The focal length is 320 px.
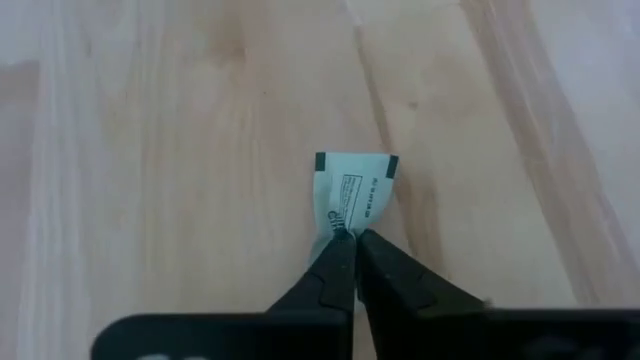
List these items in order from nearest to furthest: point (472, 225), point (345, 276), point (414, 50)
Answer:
point (345, 276) → point (472, 225) → point (414, 50)

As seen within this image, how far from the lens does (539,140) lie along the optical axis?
0.11 meters

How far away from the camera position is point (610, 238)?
102 mm

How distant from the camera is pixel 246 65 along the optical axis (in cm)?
13.2

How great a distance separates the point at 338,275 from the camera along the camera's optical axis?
0.07m

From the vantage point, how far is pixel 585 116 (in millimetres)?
115

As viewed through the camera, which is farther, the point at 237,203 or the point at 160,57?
the point at 160,57

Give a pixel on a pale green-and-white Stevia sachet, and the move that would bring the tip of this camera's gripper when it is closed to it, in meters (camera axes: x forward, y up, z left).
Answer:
(355, 187), offset (-0.003, 0.018, -0.001)

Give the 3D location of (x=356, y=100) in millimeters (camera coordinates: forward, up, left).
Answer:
(124, 32, -13)

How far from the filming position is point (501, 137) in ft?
0.38

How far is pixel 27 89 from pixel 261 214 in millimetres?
120

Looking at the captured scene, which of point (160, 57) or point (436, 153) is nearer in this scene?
point (436, 153)

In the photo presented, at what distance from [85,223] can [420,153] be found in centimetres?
12.6

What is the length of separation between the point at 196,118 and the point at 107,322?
78 millimetres

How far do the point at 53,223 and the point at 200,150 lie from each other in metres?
0.06

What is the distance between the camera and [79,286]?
0.369 ft

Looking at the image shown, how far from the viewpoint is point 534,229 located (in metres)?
0.10

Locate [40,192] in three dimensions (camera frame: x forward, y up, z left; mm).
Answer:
(124, -4, 109)
